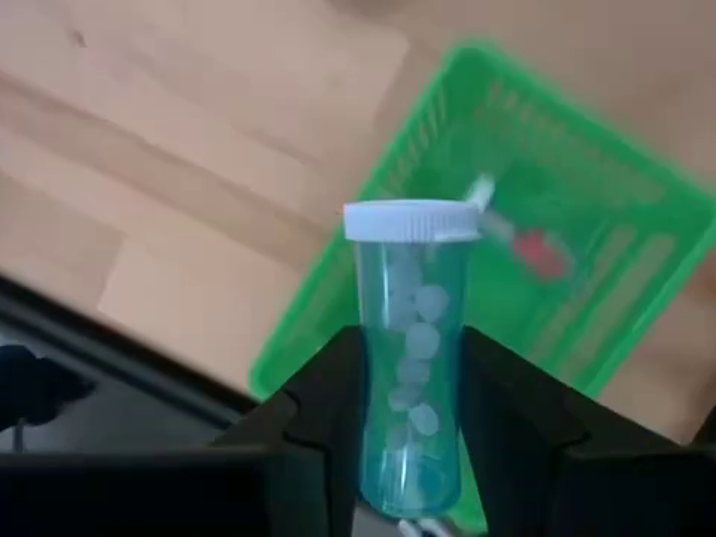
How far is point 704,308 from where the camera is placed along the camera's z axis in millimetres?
216

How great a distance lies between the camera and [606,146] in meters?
0.210

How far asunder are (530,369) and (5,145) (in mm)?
270

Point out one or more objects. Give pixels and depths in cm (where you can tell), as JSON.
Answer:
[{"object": "clear teal pill bottle", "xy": [407, 358]}, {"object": "green tray", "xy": [549, 284], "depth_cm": 22.1}]

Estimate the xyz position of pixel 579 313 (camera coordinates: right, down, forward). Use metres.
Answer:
(0.102, 0.021, 0.221)

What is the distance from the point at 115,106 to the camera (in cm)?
23.3

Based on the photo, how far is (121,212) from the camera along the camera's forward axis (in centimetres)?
23.9

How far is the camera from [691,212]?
0.211 metres

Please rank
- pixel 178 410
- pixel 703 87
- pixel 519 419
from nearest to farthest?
pixel 519 419 < pixel 703 87 < pixel 178 410

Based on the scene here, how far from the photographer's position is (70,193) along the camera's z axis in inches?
9.48

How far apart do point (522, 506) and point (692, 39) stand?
22.2 cm

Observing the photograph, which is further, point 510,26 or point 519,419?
point 510,26

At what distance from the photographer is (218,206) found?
0.234m

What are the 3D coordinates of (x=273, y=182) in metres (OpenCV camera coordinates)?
(-0.039, -0.040, 0.229)

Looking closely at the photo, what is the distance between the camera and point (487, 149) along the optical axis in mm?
216

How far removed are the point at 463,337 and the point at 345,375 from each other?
0.100 ft

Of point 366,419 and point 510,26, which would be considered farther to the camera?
point 510,26
